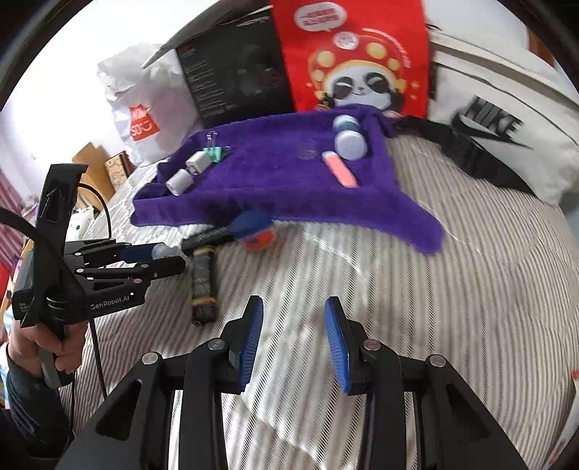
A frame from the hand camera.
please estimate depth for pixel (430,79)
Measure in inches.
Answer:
8.8 in
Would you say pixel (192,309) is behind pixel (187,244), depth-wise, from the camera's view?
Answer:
No
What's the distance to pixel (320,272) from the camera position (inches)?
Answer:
6.9 in
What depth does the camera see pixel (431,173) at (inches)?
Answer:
9.0 in
